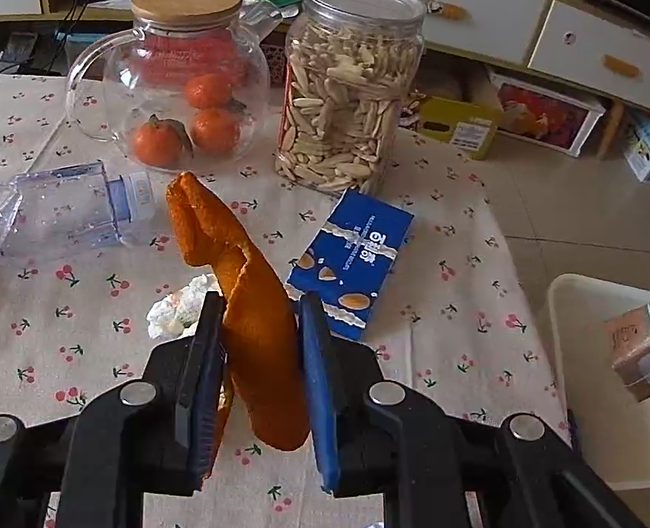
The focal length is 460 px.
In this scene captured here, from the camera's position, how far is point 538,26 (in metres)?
0.79

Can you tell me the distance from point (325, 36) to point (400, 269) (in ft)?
0.55

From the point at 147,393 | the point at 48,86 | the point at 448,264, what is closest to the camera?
the point at 147,393

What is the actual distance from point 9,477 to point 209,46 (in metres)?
0.30

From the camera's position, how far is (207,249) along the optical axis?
11.5 cm

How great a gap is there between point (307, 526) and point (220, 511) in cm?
4.5

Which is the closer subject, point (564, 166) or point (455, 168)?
point (455, 168)

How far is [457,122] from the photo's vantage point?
2.930 feet

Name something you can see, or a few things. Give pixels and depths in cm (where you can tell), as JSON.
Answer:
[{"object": "crumpled tissue", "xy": [179, 310], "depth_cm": 24.9}, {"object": "crushed clear bottle", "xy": [27, 215]}, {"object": "long orange peel", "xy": [241, 290], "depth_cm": 11.2}, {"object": "blue box", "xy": [351, 261], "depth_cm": 30.0}, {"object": "bin", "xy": [576, 335], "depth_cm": 49.2}]

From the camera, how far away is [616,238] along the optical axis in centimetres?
91.6

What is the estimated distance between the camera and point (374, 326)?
29.5 cm

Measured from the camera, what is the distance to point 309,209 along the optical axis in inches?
13.67

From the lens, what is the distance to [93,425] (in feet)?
0.21

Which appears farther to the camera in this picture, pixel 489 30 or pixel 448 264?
pixel 489 30

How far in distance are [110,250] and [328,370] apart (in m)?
0.25

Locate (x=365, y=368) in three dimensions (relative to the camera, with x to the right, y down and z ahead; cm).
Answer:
(0.9, 2.2, 9.3)

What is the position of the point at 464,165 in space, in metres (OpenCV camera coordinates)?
(0.137, -0.092, 0.424)

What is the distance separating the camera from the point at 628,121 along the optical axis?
3.680 ft
